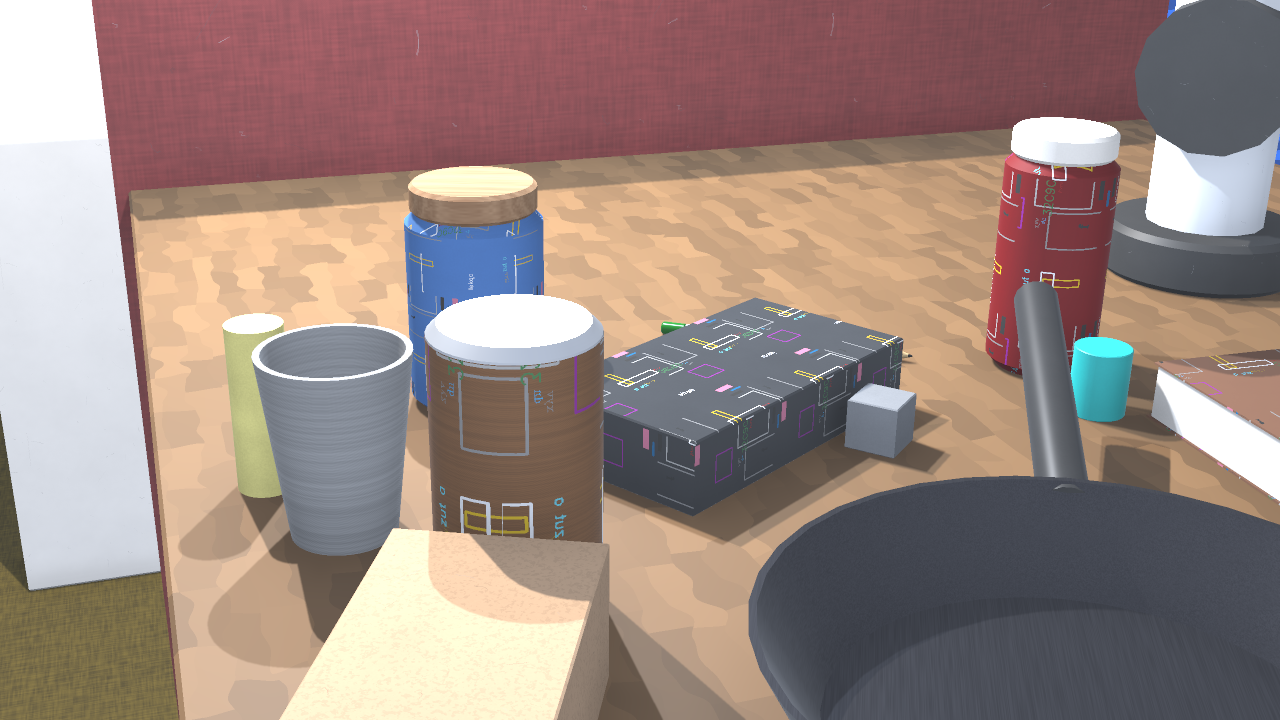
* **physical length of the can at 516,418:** 3.6 inches
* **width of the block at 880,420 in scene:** 1.3 inches
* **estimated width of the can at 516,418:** 2.5 inches
